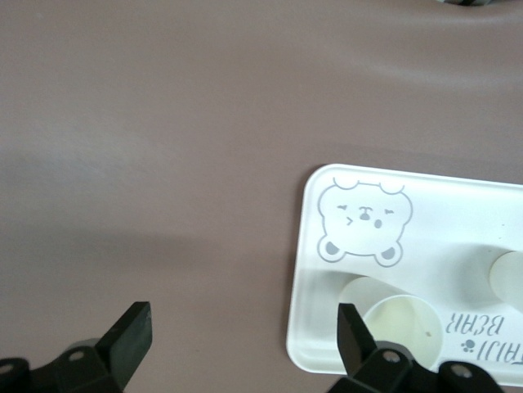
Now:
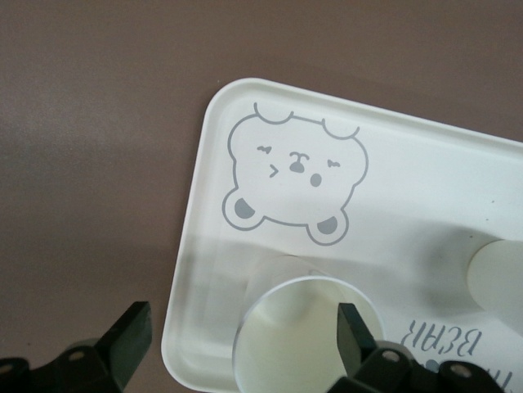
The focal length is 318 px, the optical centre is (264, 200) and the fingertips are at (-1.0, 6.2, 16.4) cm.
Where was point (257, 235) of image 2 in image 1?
[341, 264]
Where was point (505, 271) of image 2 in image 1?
[515, 275]
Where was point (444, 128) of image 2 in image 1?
[464, 181]
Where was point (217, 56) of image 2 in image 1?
[306, 149]
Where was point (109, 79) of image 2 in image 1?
[235, 171]
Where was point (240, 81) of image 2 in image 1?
[325, 167]
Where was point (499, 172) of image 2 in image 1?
[505, 204]
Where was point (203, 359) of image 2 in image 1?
[312, 351]
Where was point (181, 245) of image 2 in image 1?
[295, 277]
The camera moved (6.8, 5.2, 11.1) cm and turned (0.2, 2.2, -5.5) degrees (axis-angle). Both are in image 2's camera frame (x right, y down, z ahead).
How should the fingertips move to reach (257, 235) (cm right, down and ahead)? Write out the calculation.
Same point in image 1: (341, 264)
Lens distortion: small
With the camera's turn undone = (341, 264) rotated by (-0.2, -2.2, 5.5) degrees = (322, 271)
Parallax in x = 322 - 257 = 65 px
Pixels from centre = 322 - 264 = 58 px
Depth = (focal length * move right - pixels from centre * move ahead) / parallax = (318 * 6.8 - 58 * 11.1) / 65 = (2162.4 - 643.8) / 65 = 1518.6 / 65 = 23.4 cm
Right of the camera = (x - centre x) * depth / focal length = (257 - 264) * 23.4 / 318 = -0.5 cm
Down from the camera = (y - centre y) * depth / focal length = (235 - 200) * 23.4 / 318 = 2.6 cm
From the fingertips = (right, down, depth) - fingertips = (-0.5, 2.6, 23.4) - (-1.0, 6.2, 16.4) = (0.5, -3.6, 7.0) cm
Between the fingers? no
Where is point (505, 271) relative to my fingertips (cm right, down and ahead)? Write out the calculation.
Same point in image 1: (515, 275)
Lens distortion: small
With the camera's turn undone = (515, 275) rotated by (-0.2, -2.2, 5.5) degrees = (488, 297)
Parallax in y = 297 - 271 = 26 px
Pixels from centre = 297 - 200 = 97 px
Depth = (focal length * move down - pixels from centre * move ahead) / parallax = (318 * 5.2 - 97 * 11.1) / 26 = (1653.6 - 1076.7) / 26 = 576.9 / 26 = 22.2 cm
Right of the camera ~ 17.0 cm
Down from the camera ~ 5.1 cm
From the fingertips = (right, down, depth) - fingertips = (17.0, 5.1, 22.2) - (-1.0, 6.2, 16.4) = (18.0, -1.1, 5.8) cm
Between the fingers? no
